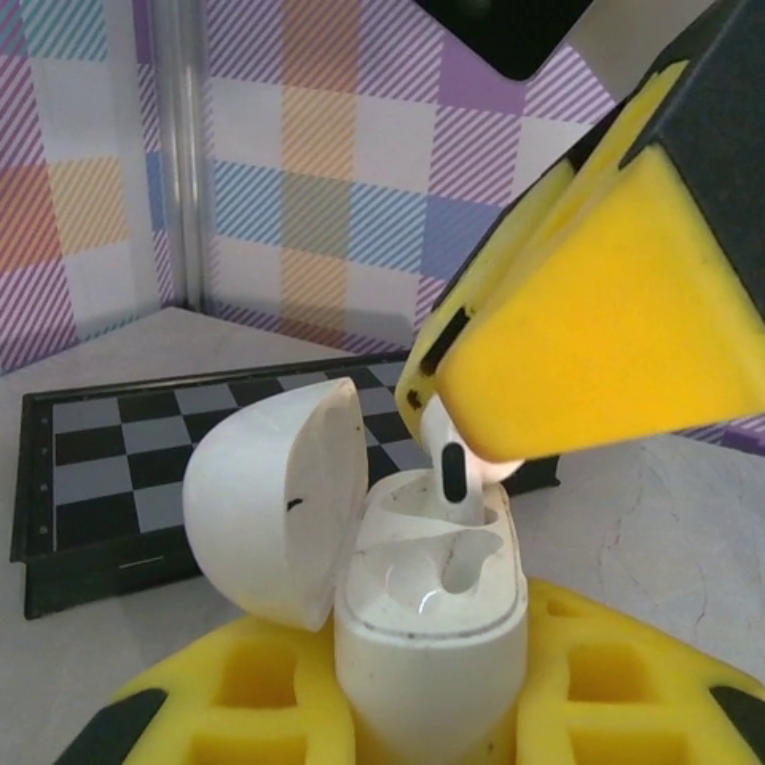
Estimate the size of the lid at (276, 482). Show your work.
Physical size ≈ 2.6 cm
Edges: (238, 605), (306, 388)
Apparent size = sqrt((306 - 238)^2 + (605 - 388)^2) = 227 px
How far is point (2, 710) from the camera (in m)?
0.28
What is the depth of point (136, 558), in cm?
33.7
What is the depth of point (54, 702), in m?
0.29
